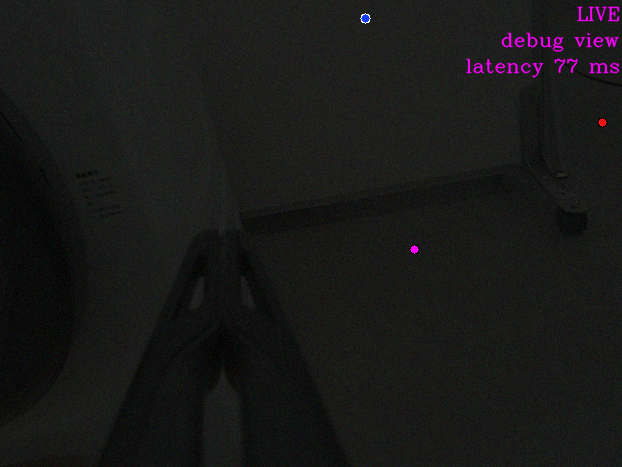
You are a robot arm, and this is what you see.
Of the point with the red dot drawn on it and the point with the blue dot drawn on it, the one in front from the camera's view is the point with the blue dot drawn on it.
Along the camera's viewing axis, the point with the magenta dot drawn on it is 996 millimeters out.
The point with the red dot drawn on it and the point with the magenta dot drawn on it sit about 648 millimeters from each other.
